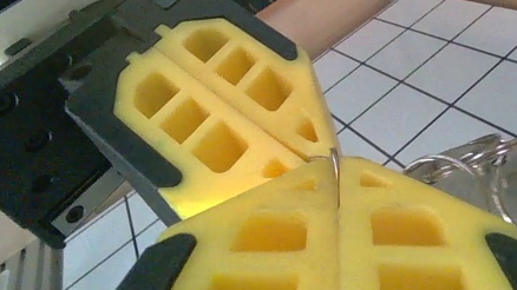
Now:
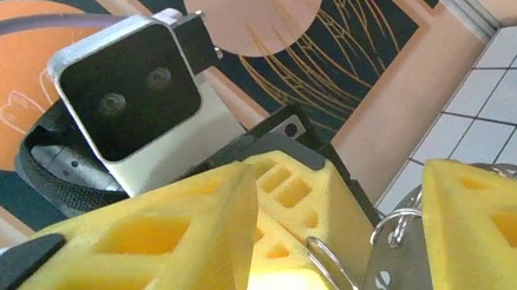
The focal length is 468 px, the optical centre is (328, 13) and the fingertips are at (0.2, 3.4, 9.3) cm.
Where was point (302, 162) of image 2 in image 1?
[265, 43]
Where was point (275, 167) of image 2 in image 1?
[229, 46]
